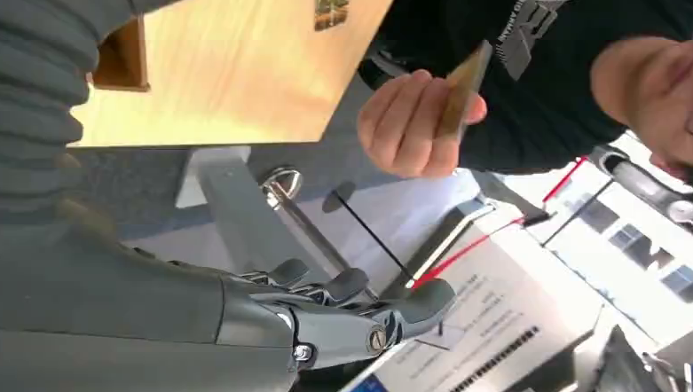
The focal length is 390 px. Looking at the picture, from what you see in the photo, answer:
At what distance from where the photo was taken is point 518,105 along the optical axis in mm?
584

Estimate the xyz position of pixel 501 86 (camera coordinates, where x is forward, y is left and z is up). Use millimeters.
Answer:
(594, -238, 168)

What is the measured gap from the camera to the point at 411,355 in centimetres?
556.7

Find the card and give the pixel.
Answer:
(463, 89)

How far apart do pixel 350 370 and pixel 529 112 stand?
86.1 centimetres

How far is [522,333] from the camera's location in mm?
4767

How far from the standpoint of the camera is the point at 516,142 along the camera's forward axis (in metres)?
0.597

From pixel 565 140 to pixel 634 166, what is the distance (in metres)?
1.296

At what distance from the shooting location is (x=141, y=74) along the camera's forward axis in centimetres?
26.5

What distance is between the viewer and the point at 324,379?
45.44 inches

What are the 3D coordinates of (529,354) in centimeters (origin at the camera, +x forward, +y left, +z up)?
(473.6, -225.0, -195.3)

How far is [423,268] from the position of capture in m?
5.490

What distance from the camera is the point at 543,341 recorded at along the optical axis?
182.73 inches
